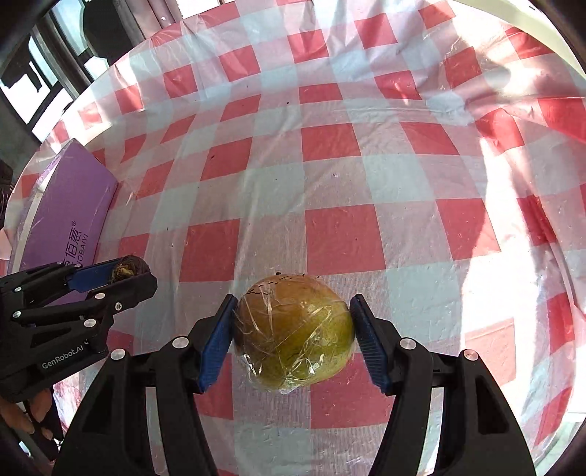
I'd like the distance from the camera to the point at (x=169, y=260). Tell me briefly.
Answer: Maybe 19.3 cm.
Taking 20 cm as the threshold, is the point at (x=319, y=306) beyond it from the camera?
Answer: no
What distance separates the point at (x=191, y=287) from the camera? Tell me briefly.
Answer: Maybe 17.7 cm.
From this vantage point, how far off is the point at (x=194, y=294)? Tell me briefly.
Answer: Around 17.4 cm.
